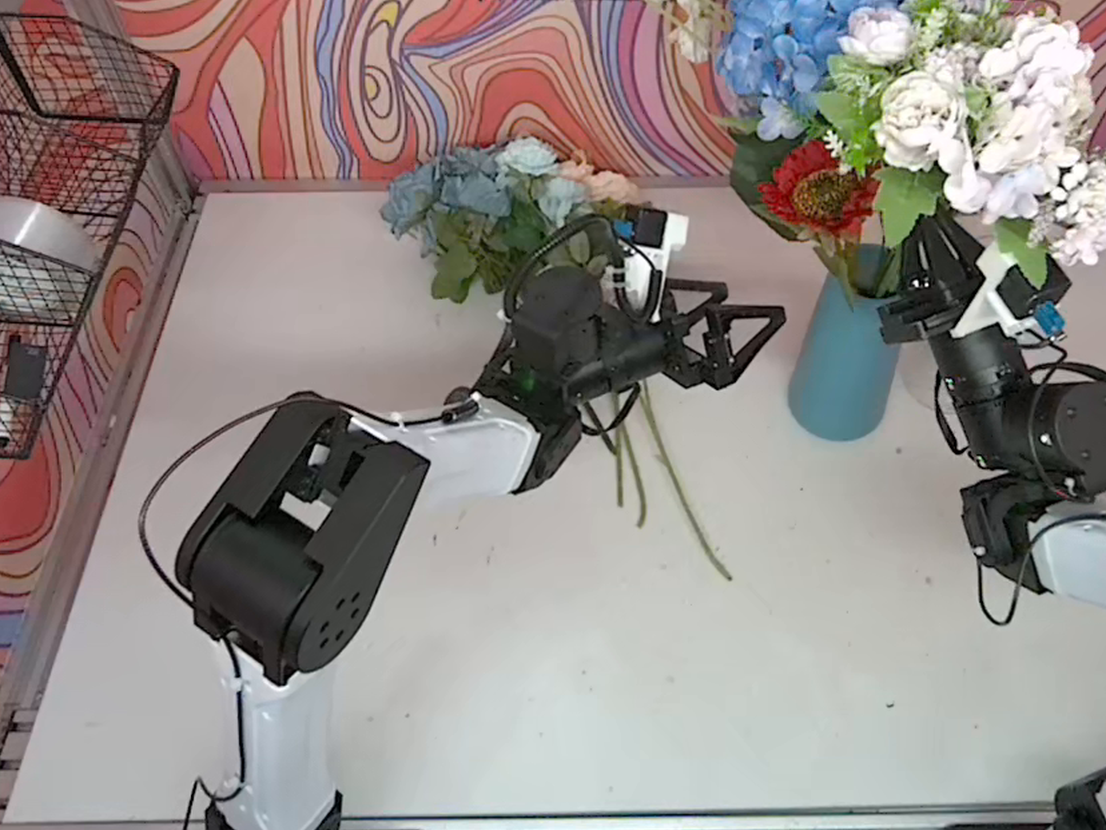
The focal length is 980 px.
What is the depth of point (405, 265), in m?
1.107
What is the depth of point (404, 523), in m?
0.543
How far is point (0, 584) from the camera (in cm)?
88.8
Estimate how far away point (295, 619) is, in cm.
49.7
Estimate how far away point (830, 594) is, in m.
0.916
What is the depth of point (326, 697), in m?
0.596
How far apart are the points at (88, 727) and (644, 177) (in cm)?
83.7
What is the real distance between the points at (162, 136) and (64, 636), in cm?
46.0
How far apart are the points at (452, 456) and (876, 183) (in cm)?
31.9
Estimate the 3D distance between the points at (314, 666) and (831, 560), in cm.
54.5
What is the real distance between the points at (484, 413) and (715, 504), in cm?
35.4
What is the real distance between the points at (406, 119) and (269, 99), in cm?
16.5
